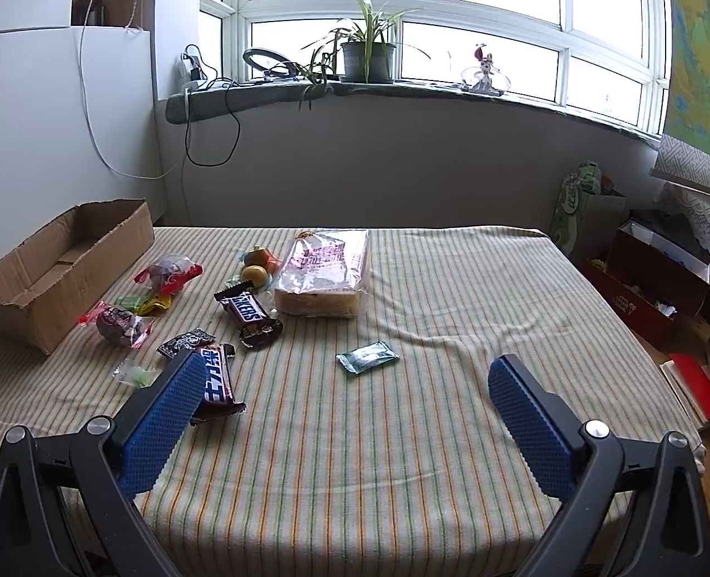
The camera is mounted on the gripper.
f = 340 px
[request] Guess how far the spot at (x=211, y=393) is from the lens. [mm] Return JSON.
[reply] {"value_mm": 214}
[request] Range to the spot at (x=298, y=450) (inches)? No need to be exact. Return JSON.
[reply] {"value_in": 8}
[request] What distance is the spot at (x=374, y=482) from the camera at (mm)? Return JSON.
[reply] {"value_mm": 187}
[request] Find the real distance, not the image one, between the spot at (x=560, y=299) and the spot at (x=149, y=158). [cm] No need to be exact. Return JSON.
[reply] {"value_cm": 91}
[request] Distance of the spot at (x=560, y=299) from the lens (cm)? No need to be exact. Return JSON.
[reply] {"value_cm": 34}
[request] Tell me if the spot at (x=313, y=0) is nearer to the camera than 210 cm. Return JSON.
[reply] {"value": true}
